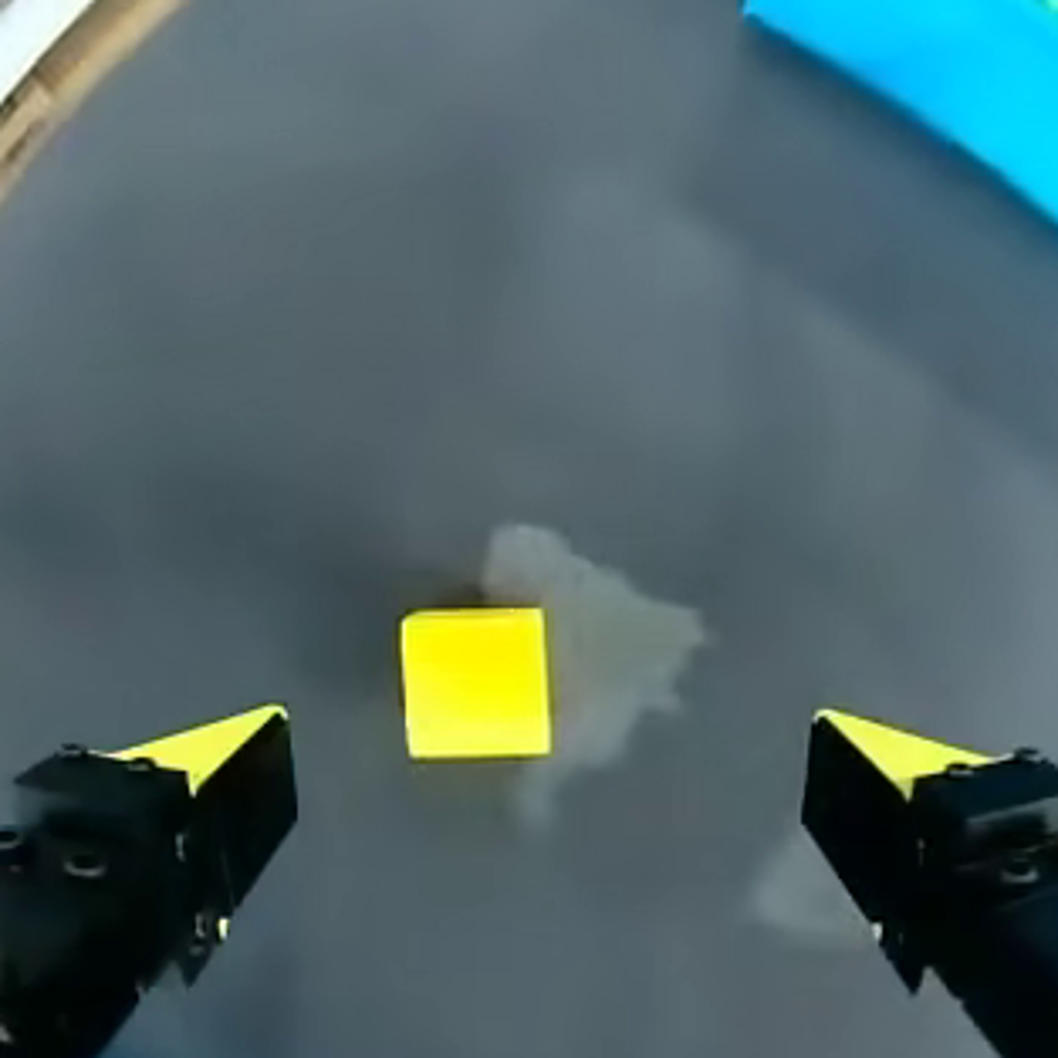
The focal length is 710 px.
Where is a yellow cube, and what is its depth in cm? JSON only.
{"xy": [471, 664], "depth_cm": 14.4}
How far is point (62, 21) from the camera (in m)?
0.862
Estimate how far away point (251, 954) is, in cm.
15.5
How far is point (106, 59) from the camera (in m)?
0.982
